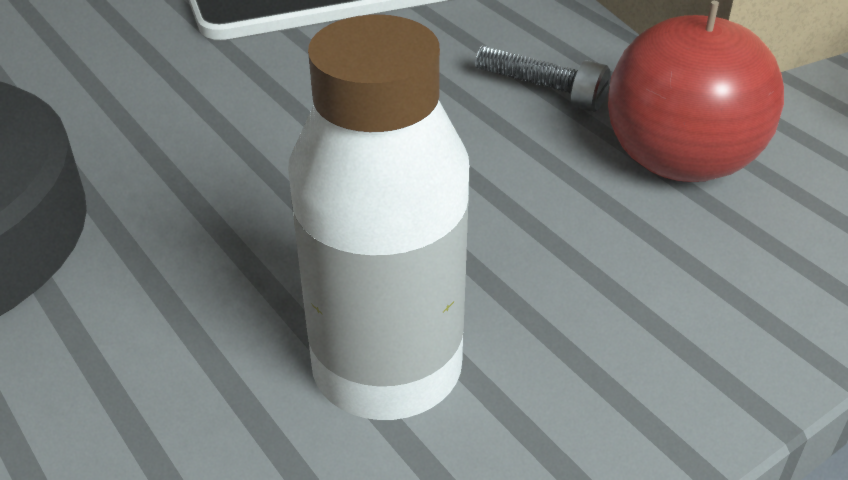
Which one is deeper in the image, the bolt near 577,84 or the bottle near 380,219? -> bolt
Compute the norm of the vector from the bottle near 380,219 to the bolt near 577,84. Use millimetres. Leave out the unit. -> 177
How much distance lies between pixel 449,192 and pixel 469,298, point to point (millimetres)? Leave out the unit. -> 86
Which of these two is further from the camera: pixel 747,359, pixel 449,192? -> pixel 747,359
